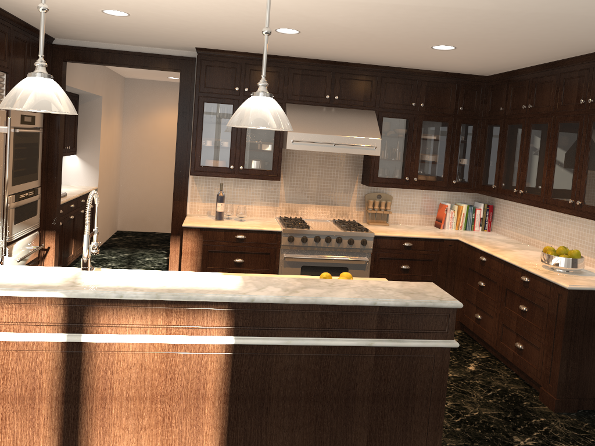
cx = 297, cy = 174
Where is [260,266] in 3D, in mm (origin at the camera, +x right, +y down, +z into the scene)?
(-362, 886, 4955)

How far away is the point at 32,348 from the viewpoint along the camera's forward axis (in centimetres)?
209

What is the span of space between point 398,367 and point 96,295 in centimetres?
136

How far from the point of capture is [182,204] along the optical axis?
5385 mm

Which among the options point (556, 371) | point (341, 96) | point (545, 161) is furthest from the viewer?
point (341, 96)

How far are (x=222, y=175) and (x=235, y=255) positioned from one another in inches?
31.7

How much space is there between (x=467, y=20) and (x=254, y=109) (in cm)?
168

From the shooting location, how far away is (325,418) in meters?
2.30

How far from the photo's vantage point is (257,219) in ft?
17.5

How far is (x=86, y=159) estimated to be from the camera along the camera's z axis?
711 centimetres

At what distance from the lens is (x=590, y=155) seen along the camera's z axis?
3861mm

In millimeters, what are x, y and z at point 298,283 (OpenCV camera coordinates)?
(4, 515, 2432)

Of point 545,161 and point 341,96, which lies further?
point 341,96

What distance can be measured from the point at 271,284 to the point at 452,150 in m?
3.64

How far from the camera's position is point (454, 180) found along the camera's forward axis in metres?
5.46

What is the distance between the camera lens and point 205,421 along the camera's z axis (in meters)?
2.22

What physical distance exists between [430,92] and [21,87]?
4.13m

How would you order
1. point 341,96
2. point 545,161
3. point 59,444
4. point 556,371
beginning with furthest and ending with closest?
point 341,96 → point 545,161 → point 556,371 → point 59,444

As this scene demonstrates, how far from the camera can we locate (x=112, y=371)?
2149 mm

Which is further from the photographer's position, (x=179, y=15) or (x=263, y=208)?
(x=263, y=208)

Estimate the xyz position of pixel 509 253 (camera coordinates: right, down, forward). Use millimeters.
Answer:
(1874, 697, 4527)

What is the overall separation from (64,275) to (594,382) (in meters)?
3.58

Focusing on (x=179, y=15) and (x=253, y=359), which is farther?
(x=179, y=15)
